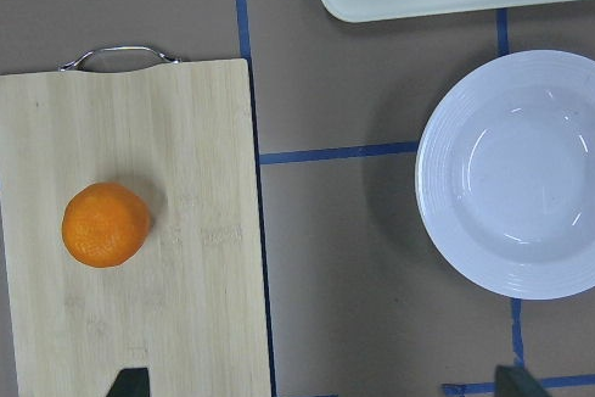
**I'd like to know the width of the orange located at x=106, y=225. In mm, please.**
approximately 69 mm

